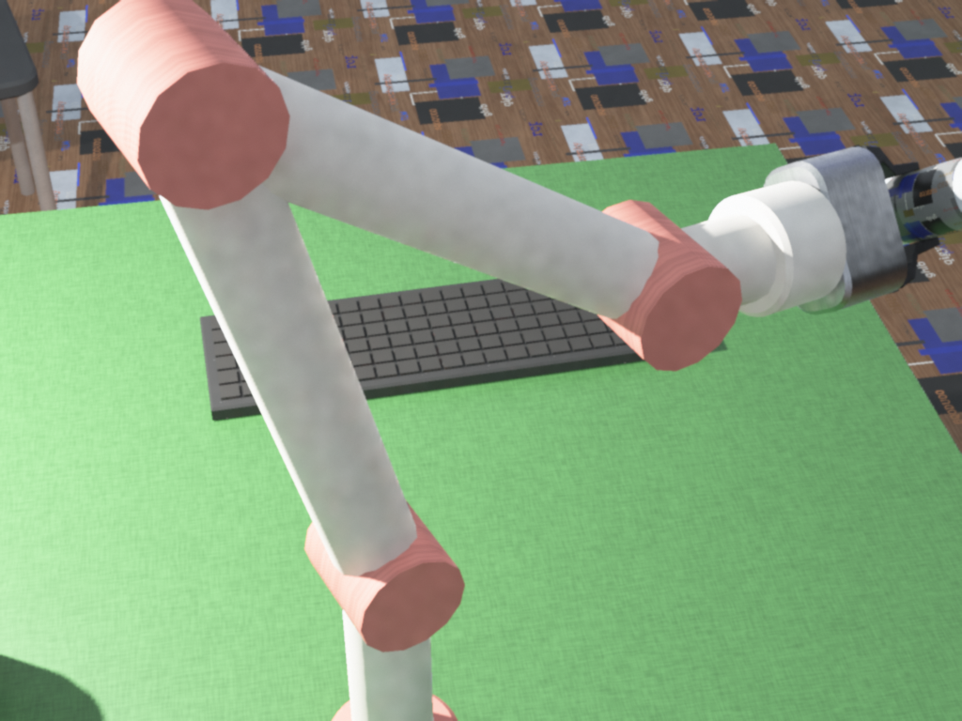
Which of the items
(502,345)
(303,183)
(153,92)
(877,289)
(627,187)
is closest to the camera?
(153,92)

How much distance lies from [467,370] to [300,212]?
309mm

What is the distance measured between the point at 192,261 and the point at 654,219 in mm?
270

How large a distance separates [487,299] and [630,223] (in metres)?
0.562

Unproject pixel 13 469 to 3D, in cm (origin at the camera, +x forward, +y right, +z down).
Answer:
(125.8, -37.7, 8.8)

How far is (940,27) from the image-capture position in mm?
3700

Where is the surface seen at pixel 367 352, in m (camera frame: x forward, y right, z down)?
(1.346, -0.098, -0.007)

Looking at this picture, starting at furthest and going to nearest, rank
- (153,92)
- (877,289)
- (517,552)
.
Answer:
1. (517,552)
2. (877,289)
3. (153,92)

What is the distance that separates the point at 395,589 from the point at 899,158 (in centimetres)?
261.6

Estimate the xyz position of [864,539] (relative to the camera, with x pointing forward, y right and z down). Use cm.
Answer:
(119.8, 29.5, 13.7)

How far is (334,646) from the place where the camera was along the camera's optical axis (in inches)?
43.96

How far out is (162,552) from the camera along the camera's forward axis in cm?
118.7

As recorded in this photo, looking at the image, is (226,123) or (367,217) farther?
(367,217)

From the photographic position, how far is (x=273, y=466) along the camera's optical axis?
126.1cm

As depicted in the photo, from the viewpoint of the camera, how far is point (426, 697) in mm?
970

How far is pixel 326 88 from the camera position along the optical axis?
3.478m

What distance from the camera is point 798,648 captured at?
111.5cm

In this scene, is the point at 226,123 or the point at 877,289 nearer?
the point at 226,123

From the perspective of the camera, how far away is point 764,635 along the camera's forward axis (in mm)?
1125

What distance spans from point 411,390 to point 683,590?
0.306 m

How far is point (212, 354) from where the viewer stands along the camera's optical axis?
134.9 cm

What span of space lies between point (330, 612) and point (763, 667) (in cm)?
31.4
